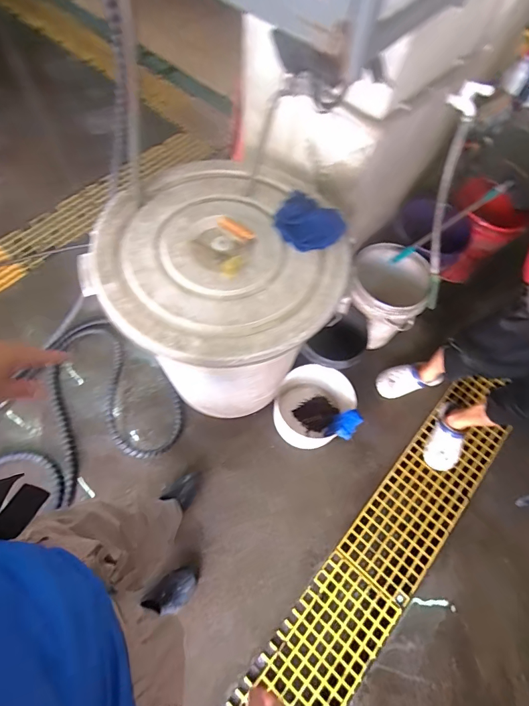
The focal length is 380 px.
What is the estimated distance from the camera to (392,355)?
6.160 ft

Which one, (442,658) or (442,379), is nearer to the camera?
(442,658)

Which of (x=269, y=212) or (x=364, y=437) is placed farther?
(x=364, y=437)

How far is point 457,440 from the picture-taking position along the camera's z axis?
4.827ft

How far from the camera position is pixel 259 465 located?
1.46m

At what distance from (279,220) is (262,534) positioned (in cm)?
106.6

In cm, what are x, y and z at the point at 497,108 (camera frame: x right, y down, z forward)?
(132.2, -138.3, 215.2)

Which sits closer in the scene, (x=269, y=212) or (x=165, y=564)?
(x=269, y=212)

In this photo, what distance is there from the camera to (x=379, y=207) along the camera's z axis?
1346 mm

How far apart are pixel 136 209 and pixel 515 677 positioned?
6.155 feet

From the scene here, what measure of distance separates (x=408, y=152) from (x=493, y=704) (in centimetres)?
174.8

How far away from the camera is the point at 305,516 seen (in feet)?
4.58

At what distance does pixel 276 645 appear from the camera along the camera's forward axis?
3.980 ft

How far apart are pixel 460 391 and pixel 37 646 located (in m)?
1.71

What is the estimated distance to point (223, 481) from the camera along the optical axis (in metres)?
1.43

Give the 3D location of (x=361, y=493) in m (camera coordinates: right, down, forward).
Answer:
(0.368, 0.534, 1.445)

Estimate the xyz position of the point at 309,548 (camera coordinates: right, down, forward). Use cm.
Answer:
(16.0, 69.0, 134.2)

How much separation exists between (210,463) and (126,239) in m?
0.87

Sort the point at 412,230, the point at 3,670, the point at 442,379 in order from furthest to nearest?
the point at 412,230 > the point at 442,379 > the point at 3,670

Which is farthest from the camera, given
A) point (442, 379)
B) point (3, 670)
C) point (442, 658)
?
point (442, 379)

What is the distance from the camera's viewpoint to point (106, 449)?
1445mm

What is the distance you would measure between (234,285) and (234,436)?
75.5 cm

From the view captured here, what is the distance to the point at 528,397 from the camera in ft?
3.35
